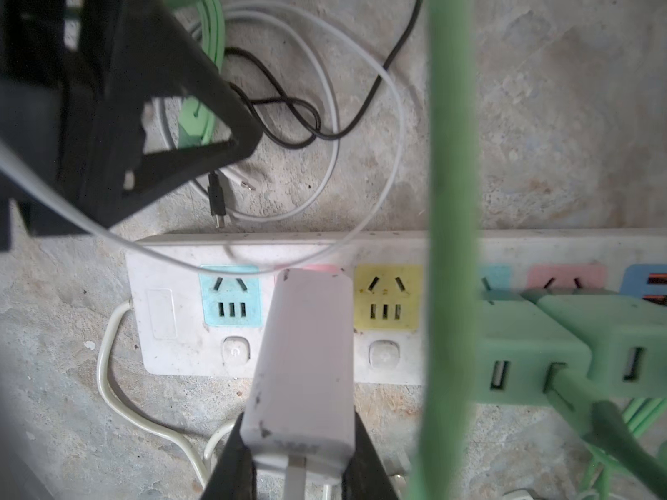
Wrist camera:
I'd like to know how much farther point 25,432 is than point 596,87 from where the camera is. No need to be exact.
Approximately 4cm.
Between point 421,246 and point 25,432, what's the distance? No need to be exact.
Approximately 34cm.
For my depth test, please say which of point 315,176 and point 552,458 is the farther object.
Point 552,458.
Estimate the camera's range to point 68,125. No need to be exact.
Approximately 6cm.
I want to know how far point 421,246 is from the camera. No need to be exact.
Approximately 15cm.
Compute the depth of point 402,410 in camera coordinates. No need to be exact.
Approximately 20cm.
